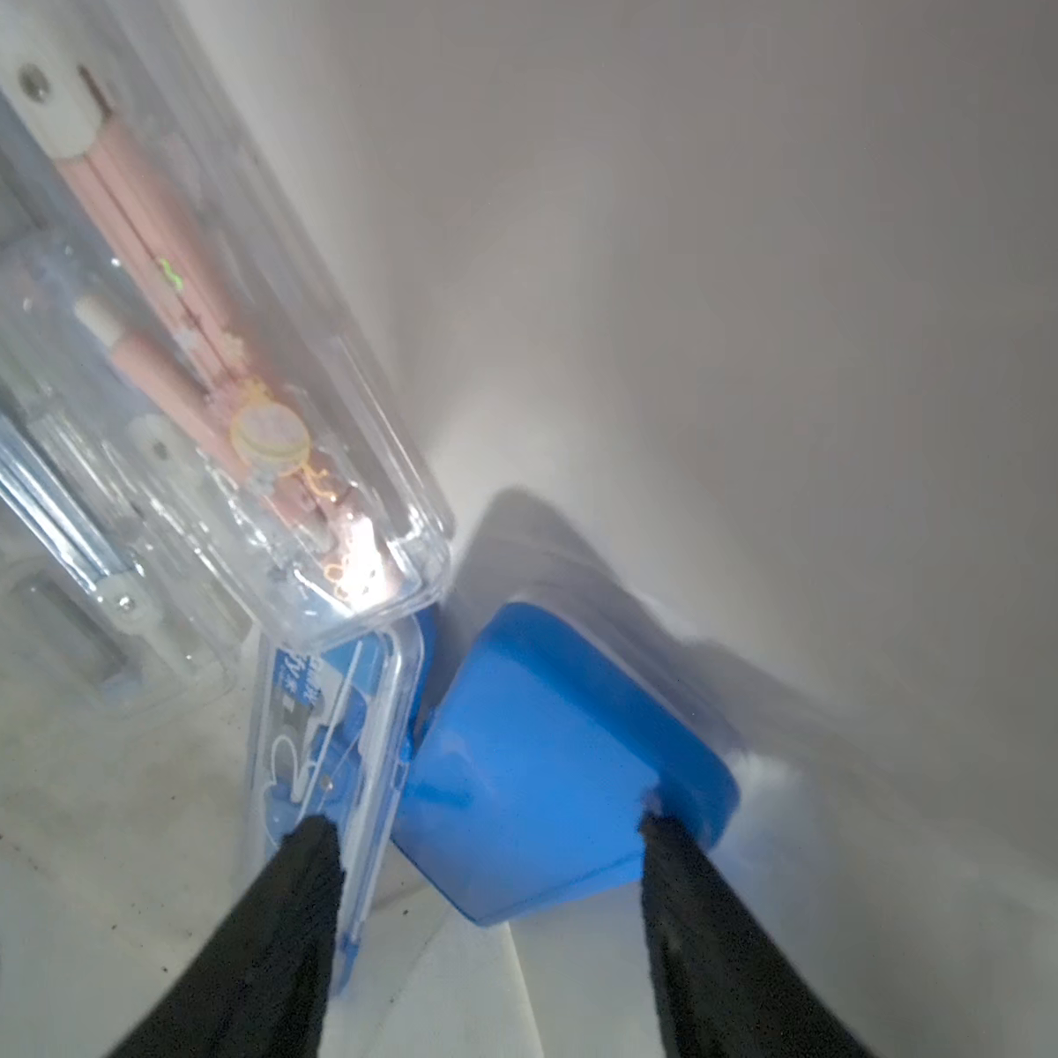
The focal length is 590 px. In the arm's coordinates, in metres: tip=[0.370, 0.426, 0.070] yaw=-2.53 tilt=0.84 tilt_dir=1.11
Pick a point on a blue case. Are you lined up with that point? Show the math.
Blue case: pixel (532, 759)
Spot straight below the gripper: (569, 770)
Error right in the image ≈ -0.006 m
Error up in the image ≈ -0.004 m
Image right, in the arm's axes = (cos(yaw), sin(yaw)) = (cos(-2.53), sin(-2.53)) = (-0.819, -0.574)
Image up, in the arm's axes = (-sin(yaw), cos(yaw)) = (0.574, -0.819)
Move = error right × image right + error up × image up = -0.006 × (-0.819, -0.574) + (-0.004) × (0.574, -0.819) = (0.003, 0.007) m
Goal = tip + move = (0.370, 0.426) + (0.003, 0.007) = (0.373, 0.433) m
Distance to move = √(0.003² + 0.007²) = 0.008 m
Lined up (within 0.02 m)? 0.008 < 0.02, so yes
